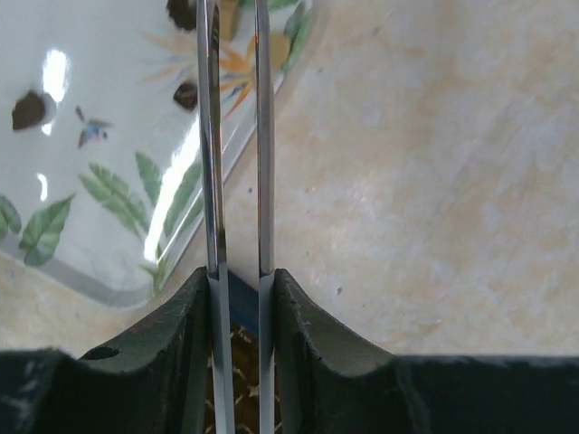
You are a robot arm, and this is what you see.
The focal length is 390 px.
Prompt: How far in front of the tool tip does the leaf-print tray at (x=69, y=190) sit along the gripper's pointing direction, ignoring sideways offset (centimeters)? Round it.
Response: Roughly 15 centimeters.

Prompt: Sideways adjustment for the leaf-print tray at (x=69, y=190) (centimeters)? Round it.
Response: Should be 15 centimeters to the left.

